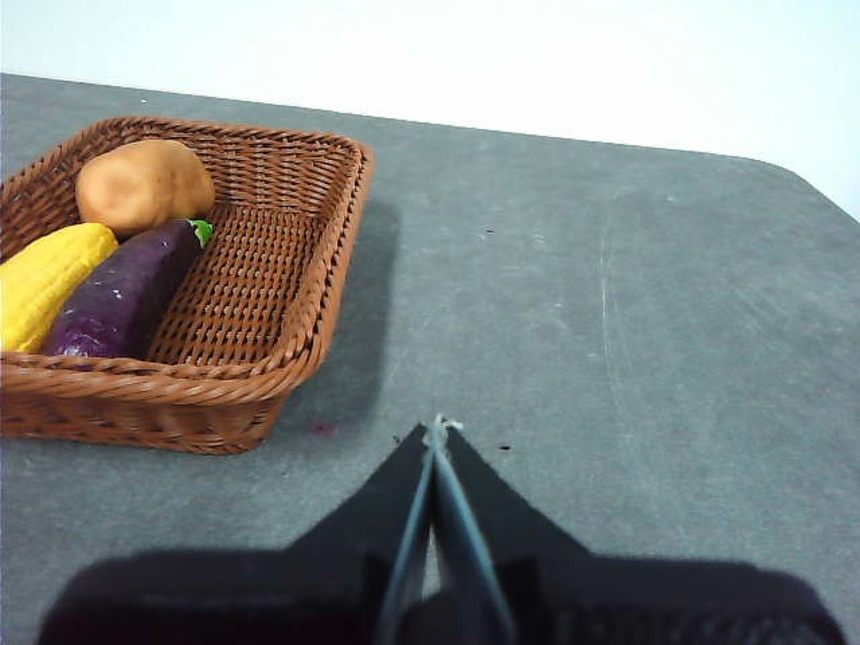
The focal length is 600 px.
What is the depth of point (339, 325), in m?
0.366
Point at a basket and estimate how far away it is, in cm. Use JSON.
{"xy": [257, 288], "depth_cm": 37.0}
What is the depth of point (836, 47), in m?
0.660
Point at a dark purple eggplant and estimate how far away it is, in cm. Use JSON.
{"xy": [125, 290], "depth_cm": 28.0}
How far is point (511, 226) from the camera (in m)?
0.513
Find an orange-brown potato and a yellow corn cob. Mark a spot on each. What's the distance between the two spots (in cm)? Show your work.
Orange-brown potato: pixel (143, 183), depth: about 35.4 cm
Yellow corn cob: pixel (43, 278), depth: about 28.1 cm
Gap across the image: about 6.1 cm
Depth gap = 35.4 - 28.1 = 7.3 cm
Distance = sqrt(gap across the image^2 + depth gap^2) = sqrt(6.1^2 + 7.3^2) = 9.5 cm
